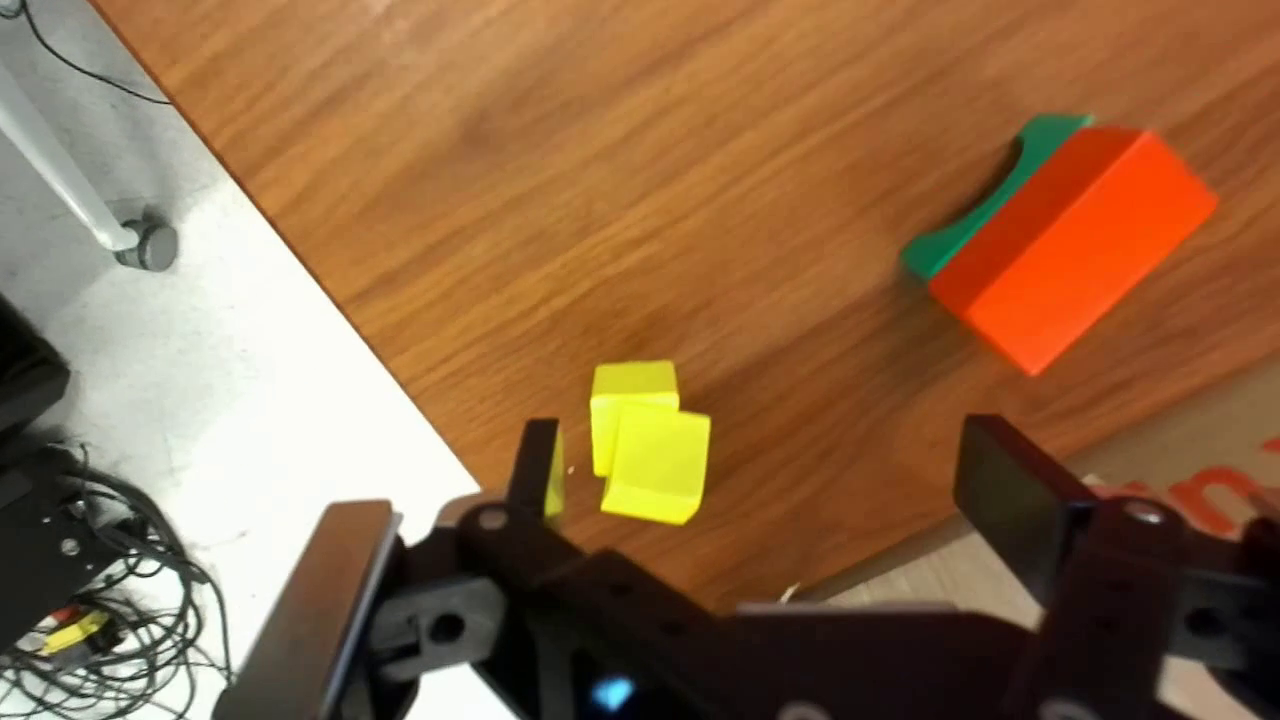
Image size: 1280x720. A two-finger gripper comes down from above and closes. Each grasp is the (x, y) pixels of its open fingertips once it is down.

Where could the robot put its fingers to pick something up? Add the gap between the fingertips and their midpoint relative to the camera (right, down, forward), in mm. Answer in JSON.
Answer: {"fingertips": [[969, 357], [1106, 100]], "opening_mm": 77, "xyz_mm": [111, -35, 207]}

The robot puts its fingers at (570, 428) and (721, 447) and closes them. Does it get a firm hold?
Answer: Yes

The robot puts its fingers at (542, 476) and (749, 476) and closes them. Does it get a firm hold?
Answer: Yes

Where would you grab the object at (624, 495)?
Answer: [[564, 423], [734, 428]]

